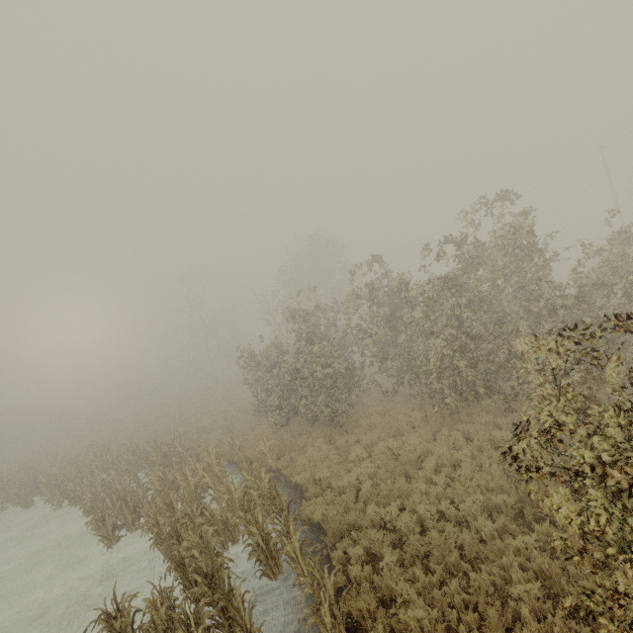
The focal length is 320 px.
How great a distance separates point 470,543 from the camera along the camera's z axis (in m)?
6.62

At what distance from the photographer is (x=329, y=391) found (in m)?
15.0

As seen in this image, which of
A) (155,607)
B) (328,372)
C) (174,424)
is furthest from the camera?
(174,424)

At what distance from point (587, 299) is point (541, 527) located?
750 centimetres

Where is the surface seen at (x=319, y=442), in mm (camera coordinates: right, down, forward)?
(148, 5376, 13492)

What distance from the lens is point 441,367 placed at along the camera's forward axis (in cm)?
1166

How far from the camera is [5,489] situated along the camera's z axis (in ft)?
71.3

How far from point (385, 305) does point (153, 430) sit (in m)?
23.9

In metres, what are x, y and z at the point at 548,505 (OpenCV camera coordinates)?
(2.53, 2.07, 3.46)

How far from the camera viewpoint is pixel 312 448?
1355cm

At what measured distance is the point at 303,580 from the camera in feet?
18.7

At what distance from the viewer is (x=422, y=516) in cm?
771

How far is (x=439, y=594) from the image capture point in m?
5.65

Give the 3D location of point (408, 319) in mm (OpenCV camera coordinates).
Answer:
(3744, 140, 12812)

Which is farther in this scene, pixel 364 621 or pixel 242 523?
pixel 242 523

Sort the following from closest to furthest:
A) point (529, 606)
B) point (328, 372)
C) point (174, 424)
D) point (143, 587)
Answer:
point (529, 606) < point (143, 587) < point (328, 372) < point (174, 424)

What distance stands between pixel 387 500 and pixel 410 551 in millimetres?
2159

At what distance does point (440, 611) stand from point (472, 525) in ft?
7.40

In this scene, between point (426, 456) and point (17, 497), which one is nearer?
point (426, 456)

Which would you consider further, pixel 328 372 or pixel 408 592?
pixel 328 372
